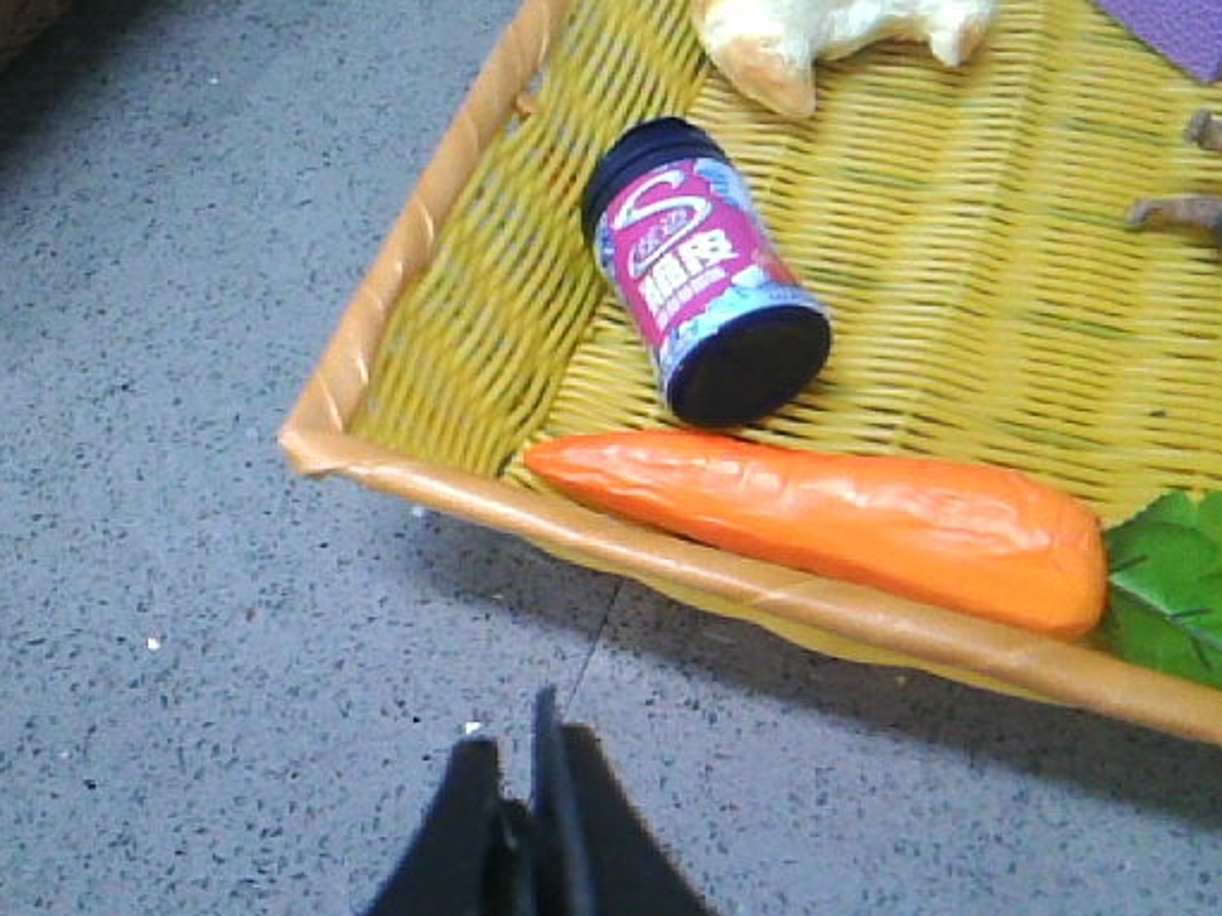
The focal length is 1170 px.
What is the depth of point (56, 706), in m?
0.304
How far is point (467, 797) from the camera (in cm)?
9.8
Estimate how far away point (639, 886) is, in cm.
8.4
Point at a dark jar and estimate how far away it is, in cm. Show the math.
Pixel: (706, 266)
Edge pixels: (615, 147), (776, 407)
Span in pixels = √((776 - 615)² + (407 - 147)²) = 306 px
Real span ≈ 8.8 cm
Depth = focal length × real span / span in pixels = 1170 × 8.8 / 306 = 33.6 cm
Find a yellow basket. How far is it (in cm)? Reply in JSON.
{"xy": [443, 185], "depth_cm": 31.7}
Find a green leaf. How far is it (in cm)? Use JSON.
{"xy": [1199, 594], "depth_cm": 26.1}
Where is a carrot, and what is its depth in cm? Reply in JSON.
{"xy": [821, 522], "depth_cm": 28.4}
